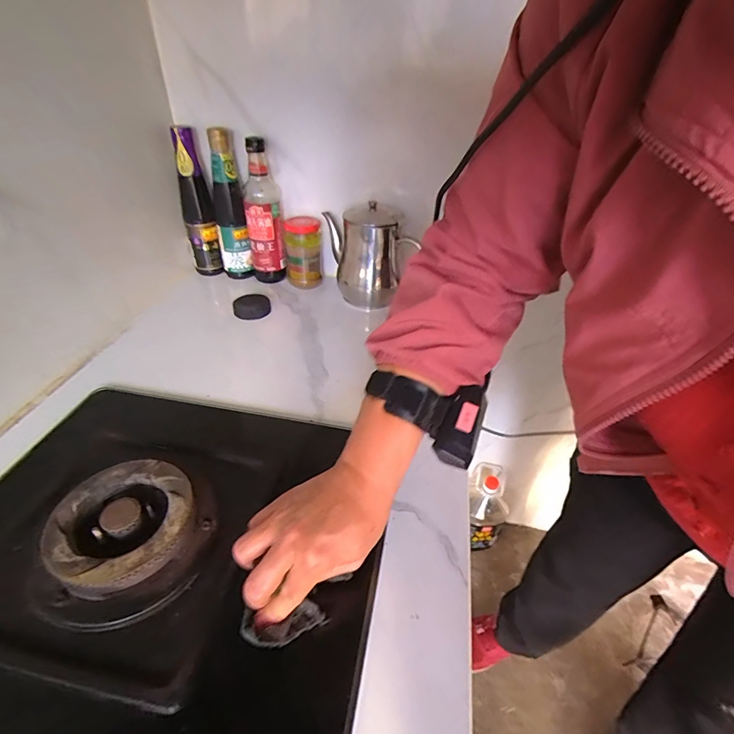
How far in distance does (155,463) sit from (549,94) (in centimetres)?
44.0

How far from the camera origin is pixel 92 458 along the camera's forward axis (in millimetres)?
456

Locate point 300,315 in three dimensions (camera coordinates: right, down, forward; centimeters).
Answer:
(-11.9, -9.2, 72.7)

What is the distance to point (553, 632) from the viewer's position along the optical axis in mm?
816

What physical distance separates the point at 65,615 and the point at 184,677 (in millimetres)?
118

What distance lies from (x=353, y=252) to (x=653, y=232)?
0.543m

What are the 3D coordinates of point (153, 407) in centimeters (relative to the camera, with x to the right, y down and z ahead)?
(-28.3, 5.4, 53.7)

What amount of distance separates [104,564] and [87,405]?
0.265 meters

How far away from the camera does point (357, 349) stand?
0.801m

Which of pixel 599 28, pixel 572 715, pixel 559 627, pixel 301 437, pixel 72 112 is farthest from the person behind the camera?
pixel 572 715

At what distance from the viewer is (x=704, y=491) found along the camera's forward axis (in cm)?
22.7

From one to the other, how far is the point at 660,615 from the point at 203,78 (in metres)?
1.626

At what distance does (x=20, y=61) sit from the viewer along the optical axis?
0.495m

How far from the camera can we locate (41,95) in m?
0.561

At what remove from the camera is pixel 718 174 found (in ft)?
0.456

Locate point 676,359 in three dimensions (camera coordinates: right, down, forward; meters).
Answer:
(0.152, -0.004, 0.199)

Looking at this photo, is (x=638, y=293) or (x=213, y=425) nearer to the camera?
(x=638, y=293)

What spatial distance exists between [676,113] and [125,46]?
0.762m

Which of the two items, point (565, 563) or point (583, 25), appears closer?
point (583, 25)

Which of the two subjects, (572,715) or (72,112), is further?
(572,715)

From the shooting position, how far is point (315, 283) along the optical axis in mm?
792

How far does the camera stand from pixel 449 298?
330mm

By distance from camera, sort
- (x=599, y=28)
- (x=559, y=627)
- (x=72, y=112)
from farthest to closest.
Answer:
(x=559, y=627)
(x=72, y=112)
(x=599, y=28)
